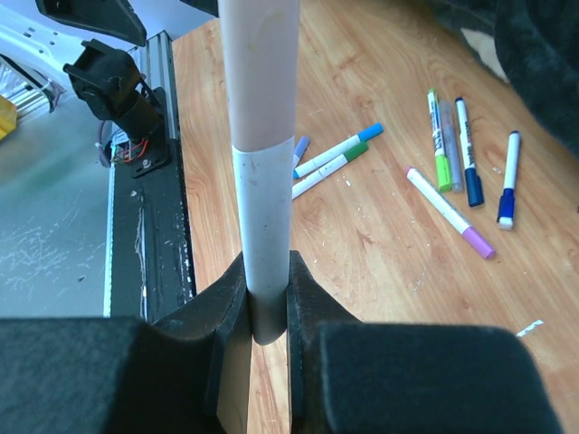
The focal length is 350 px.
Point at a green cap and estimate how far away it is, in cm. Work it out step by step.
Position in the image: (360, 148)
Edges: (346, 157), (366, 143)
Size in pixels = sqrt((366 - 346)^2 + (157 - 143)^2) = 24 px
Actual size ≈ 2.9 cm
Distance = focal length * actual size / size in pixels = 350 * 2.9 / 24 = 42.3 cm
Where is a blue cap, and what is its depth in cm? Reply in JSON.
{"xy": [473, 180], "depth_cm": 34.6}
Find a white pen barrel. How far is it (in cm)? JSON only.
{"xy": [516, 137], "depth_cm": 35.2}
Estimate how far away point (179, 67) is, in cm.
67.6
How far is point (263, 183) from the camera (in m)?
0.070
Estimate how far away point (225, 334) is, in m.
0.070
